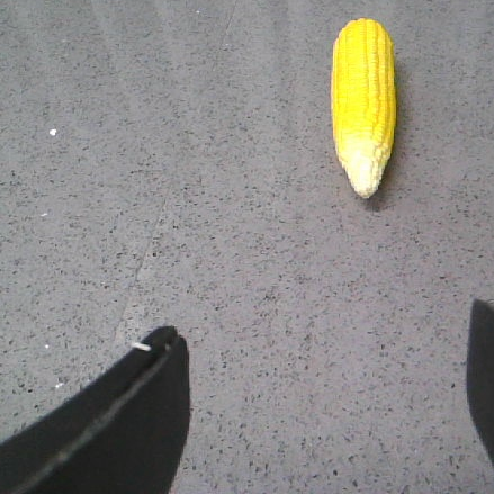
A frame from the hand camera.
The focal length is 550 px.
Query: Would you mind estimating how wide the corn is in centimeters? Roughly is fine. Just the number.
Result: 4
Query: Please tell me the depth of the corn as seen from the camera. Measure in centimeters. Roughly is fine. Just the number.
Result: 41
